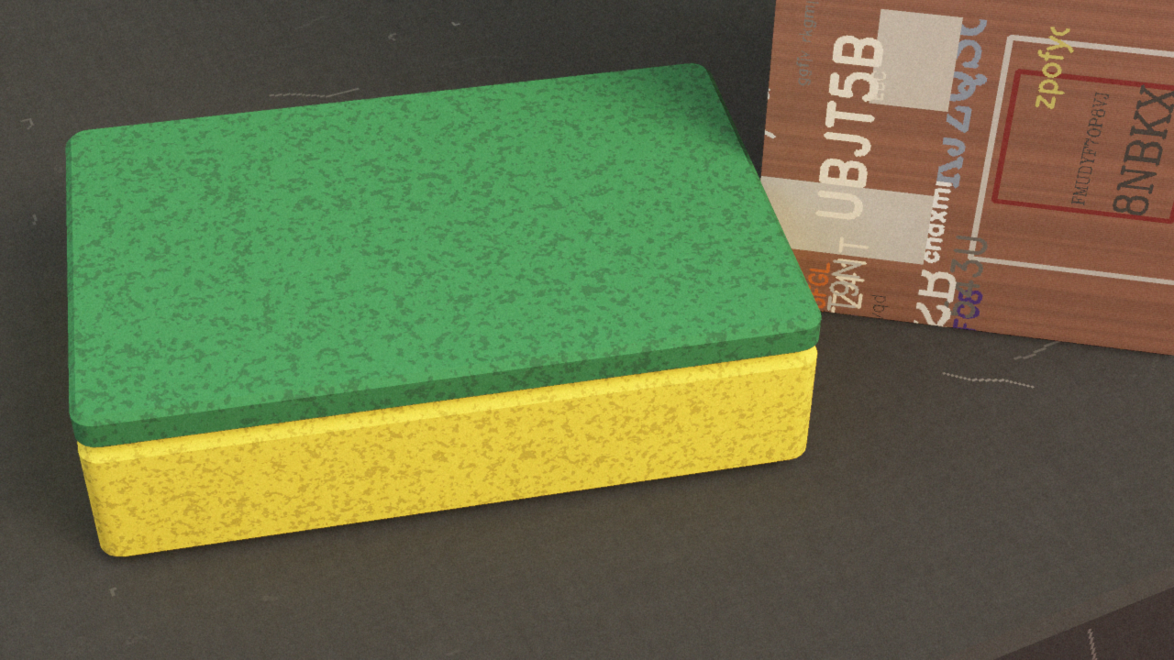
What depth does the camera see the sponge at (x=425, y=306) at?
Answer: ~0.273 m
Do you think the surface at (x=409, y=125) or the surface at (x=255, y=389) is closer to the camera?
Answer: The surface at (x=255, y=389)
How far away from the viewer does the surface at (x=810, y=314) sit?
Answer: ~0.273 m
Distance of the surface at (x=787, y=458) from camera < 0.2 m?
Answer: No
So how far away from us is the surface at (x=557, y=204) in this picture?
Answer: ~0.291 m
